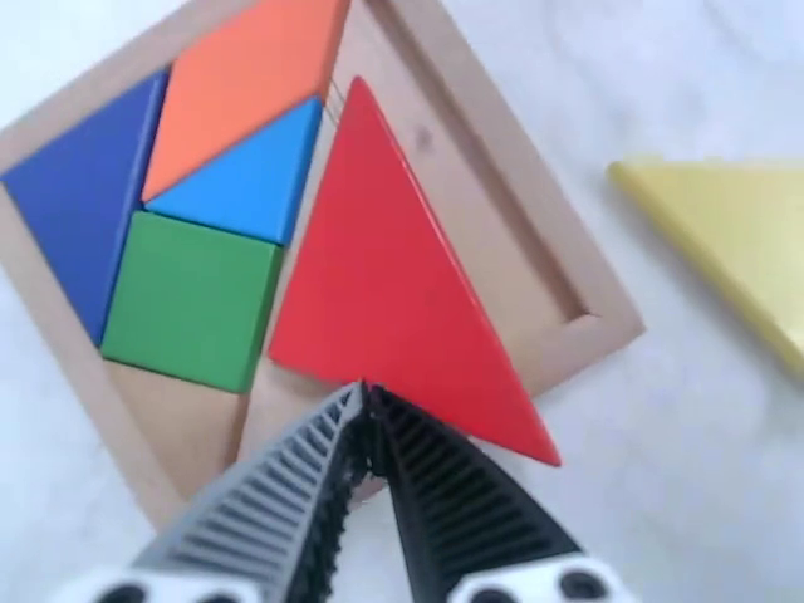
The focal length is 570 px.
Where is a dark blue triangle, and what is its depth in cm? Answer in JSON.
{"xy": [69, 207], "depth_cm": 14.1}
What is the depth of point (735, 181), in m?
0.127
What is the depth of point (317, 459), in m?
0.102
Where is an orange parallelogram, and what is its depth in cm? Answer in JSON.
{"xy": [245, 69], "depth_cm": 13.8}
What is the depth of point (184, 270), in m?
0.138
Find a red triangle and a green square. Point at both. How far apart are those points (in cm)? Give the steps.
Red triangle: pixel (378, 289), depth ≈ 13.4 cm
Green square: pixel (190, 295), depth ≈ 13.8 cm
Gap in the image plane ≈ 4.6 cm
Depth gap = 13.8 - 13.4 = 0.4 cm
Distance = sqrt(gap in the image plane^2 + depth gap^2) = sqrt(4.6^2 + 0.4^2) = 4.6 cm
